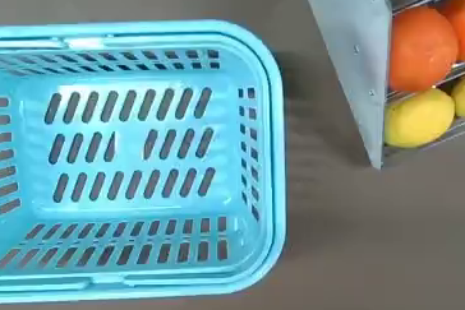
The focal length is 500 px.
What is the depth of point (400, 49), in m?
0.432
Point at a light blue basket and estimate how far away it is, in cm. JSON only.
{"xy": [279, 156], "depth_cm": 42.0}
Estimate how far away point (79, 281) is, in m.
0.437
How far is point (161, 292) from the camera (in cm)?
43.6
